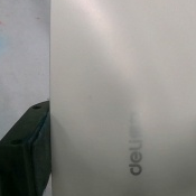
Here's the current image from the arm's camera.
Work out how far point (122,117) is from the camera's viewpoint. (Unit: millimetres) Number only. 84
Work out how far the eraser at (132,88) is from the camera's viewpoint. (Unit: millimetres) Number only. 84
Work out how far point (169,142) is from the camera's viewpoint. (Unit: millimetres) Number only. 84
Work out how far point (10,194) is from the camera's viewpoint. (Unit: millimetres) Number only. 70
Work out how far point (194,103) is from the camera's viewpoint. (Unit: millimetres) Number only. 85
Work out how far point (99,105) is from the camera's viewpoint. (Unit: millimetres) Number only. 85
